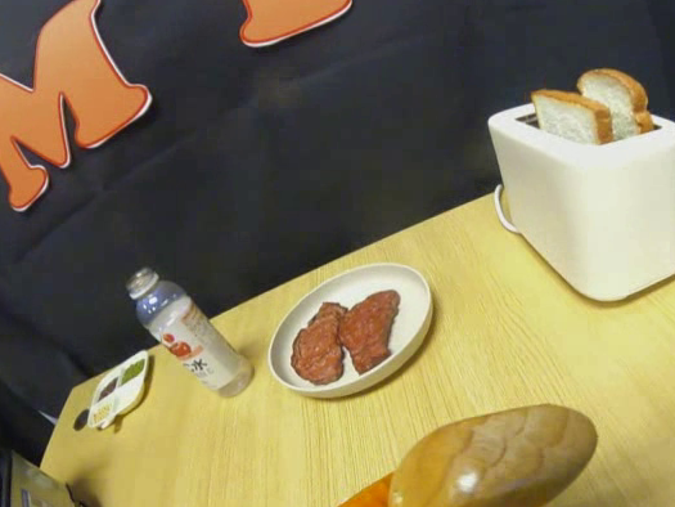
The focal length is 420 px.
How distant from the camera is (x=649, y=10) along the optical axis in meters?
0.417

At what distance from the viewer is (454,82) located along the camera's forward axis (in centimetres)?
54.6

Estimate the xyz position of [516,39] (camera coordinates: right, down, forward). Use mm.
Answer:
(243, -376, 504)

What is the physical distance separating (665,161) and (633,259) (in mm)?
95

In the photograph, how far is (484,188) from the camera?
2.076 ft

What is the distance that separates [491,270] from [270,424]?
30.4 cm

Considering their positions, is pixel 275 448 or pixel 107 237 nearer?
pixel 275 448

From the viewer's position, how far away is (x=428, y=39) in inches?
20.16

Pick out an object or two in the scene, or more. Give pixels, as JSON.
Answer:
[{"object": "brown wooden spoon", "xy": [487, 476]}]

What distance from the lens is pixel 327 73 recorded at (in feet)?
1.767

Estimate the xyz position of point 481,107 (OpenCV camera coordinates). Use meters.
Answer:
(0.205, -0.256, 0.565)

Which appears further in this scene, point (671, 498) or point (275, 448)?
point (275, 448)

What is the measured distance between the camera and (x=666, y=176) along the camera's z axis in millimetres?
225

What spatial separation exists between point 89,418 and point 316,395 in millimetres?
512

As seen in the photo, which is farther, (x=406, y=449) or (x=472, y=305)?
(x=472, y=305)

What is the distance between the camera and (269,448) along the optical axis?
359 millimetres

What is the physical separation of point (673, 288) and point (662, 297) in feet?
0.058

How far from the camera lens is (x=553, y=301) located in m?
0.347
